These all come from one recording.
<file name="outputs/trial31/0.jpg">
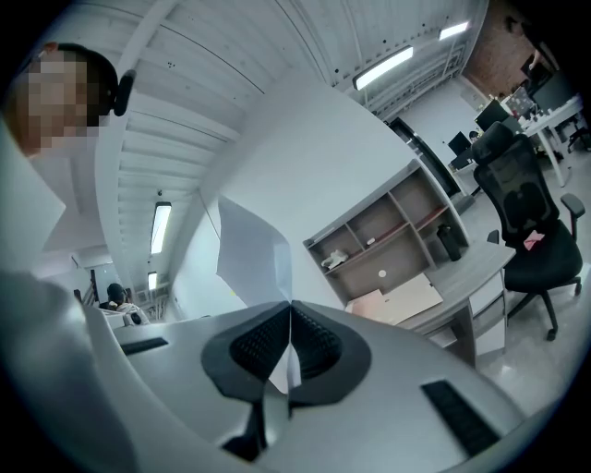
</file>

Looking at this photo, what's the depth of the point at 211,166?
1655 mm
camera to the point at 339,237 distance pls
979 mm
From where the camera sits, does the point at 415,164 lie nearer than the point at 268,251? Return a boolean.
false
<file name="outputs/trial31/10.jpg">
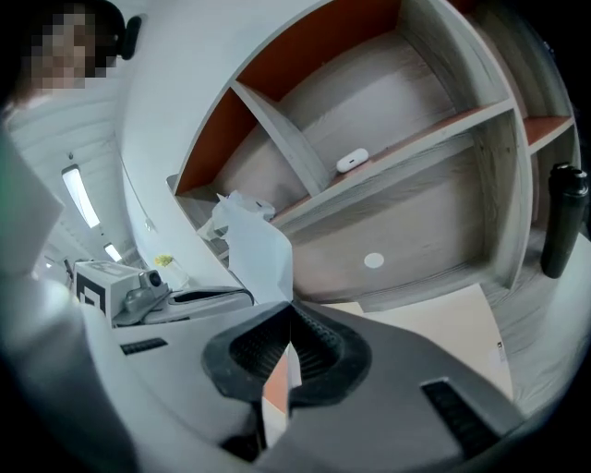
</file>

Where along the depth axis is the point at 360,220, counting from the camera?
292 mm
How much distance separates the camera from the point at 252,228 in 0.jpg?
130 mm
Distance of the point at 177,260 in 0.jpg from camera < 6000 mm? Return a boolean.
true
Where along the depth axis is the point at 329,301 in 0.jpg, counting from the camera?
1060 mm
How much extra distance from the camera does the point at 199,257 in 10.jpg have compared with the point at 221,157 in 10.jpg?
431 mm
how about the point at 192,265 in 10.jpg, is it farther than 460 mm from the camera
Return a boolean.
true
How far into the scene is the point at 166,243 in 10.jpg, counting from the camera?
921 mm
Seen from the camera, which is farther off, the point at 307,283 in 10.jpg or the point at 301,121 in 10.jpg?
the point at 307,283 in 10.jpg
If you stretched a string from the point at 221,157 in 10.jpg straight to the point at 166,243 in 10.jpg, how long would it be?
1098 mm
